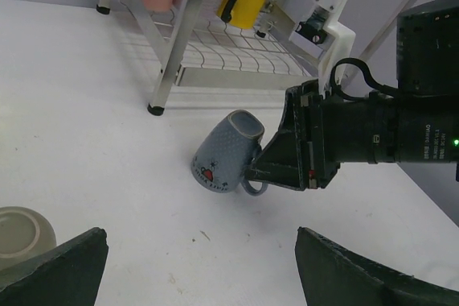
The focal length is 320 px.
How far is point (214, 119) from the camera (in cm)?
48.6
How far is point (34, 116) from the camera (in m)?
0.363
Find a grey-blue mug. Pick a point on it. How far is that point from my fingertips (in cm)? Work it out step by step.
Where the fingertips would meet: pixel (202, 234), depth ~ 14.9 cm
Grey-blue mug: pixel (222, 159), depth ~ 36.3 cm
Ahead = object depth - fingertip depth = 36.3 - 14.9 = 21.4 cm
Right of the fingertips ~ 2.3 cm
Down from the fingertips ~ -6.1 cm
Total distance = sqrt(ahead**2 + right**2 + down**2) = sqrt(21.4**2 + 2.3**2 + (-6.1)**2) = 22.4 cm
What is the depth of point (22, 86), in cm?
38.4
